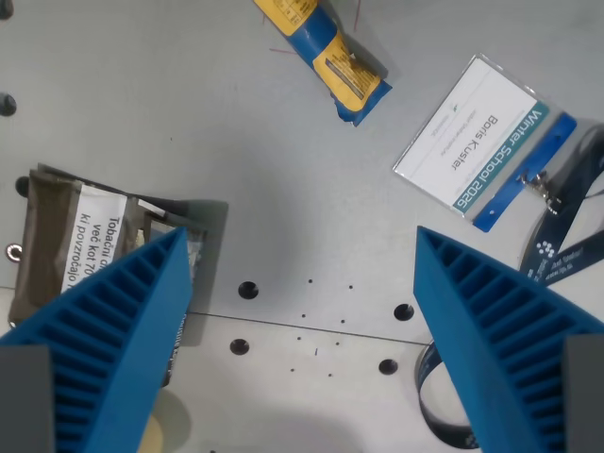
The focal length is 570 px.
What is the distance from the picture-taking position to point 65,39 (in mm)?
413

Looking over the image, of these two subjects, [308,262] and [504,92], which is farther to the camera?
[308,262]

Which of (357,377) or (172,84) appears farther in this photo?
(357,377)

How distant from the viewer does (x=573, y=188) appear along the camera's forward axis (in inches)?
17.69

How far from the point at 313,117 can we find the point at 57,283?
259 millimetres

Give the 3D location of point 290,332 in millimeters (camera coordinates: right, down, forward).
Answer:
(-14, 91, 520)

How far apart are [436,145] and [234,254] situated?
7.44 inches

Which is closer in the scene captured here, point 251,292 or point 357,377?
point 251,292

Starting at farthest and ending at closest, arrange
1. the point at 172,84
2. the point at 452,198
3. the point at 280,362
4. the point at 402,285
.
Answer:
the point at 280,362 → the point at 402,285 → the point at 452,198 → the point at 172,84

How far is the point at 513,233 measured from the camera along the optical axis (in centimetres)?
47.9

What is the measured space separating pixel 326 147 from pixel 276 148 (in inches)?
1.52

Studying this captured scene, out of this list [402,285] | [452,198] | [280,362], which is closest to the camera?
[452,198]

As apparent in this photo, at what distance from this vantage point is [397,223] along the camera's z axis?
475 mm

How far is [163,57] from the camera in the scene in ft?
1.373

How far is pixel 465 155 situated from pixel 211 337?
27.3cm

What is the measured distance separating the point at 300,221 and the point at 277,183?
3.8 centimetres

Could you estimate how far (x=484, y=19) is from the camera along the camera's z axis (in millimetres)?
409

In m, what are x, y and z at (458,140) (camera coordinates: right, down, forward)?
(0.119, -0.072, 0.445)

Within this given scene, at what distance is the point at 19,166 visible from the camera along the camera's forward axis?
0.453 metres

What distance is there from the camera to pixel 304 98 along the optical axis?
0.432 metres

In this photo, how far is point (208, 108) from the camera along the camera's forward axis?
0.435m

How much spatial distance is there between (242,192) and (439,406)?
28.7 cm

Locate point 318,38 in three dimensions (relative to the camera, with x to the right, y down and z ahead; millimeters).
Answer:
(9, -131, 384)
